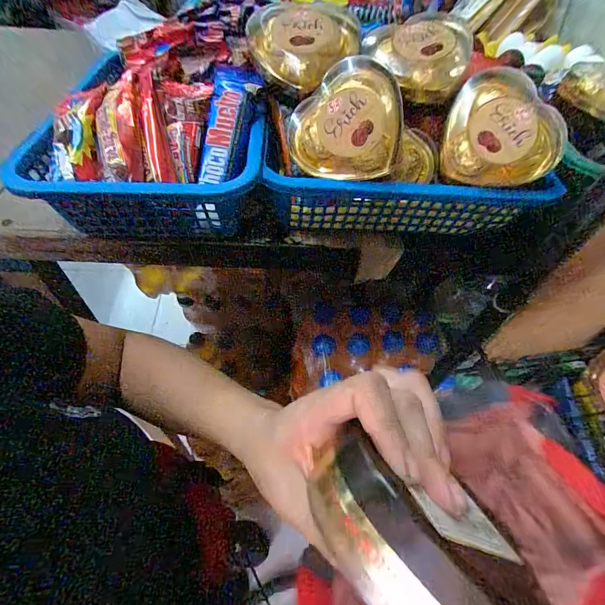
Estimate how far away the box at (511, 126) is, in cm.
28.6
